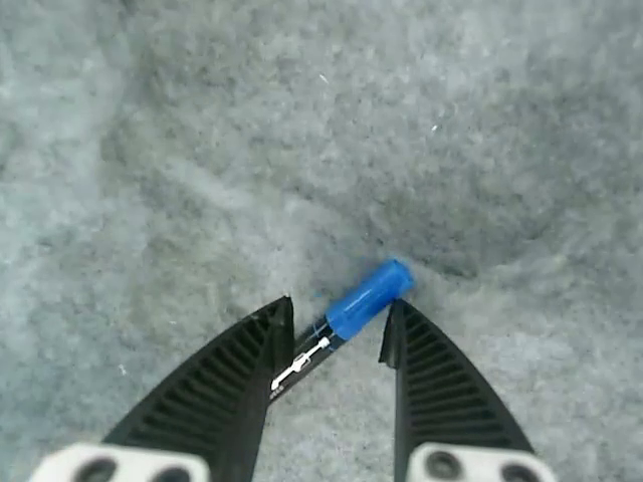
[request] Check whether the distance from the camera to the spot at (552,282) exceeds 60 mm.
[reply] Yes
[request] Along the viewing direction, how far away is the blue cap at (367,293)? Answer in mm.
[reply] Around 132 mm.
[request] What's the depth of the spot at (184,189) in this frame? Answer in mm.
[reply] 138 mm from the camera.
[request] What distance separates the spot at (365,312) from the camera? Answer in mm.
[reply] It's 132 mm away.
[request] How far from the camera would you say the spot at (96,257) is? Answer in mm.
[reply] 146 mm, roughly.
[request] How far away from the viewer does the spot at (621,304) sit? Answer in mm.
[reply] 132 mm, roughly.
